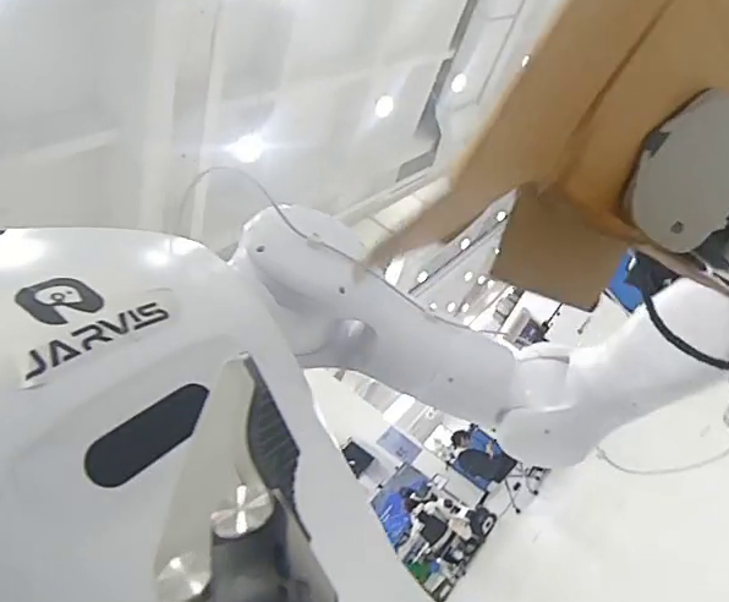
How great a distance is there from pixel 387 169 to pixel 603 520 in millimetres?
4817

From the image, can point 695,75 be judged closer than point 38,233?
Yes

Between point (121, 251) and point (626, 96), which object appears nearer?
point (626, 96)

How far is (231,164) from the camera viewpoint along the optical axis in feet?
18.578

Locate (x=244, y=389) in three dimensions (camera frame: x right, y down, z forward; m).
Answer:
(-0.020, 0.016, 0.115)

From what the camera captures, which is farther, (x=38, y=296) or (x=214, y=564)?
(x=38, y=296)

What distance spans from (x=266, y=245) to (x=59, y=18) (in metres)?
4.479

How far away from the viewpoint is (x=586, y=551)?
9.954 ft

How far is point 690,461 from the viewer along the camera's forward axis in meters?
2.616

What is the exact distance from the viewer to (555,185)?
0.176m

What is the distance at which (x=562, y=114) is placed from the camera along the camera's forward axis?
6.07 inches

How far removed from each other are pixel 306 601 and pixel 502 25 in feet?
24.489

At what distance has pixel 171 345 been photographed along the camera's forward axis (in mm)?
339

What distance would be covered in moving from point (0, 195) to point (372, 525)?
5.022m

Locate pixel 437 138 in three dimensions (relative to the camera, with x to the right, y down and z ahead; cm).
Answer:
(93.7, -194.4, 713.6)

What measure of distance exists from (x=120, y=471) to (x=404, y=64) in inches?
252.50

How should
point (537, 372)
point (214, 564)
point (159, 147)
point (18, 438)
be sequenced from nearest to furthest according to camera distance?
point (214, 564), point (18, 438), point (537, 372), point (159, 147)

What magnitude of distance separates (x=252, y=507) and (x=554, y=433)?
46.0cm

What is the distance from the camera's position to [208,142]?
5478 mm

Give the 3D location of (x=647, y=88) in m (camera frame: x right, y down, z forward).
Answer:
(0.085, -0.065, 0.164)

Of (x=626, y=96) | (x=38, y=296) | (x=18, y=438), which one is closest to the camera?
(x=626, y=96)

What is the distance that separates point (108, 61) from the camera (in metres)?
4.564

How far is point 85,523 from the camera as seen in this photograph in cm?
29.1
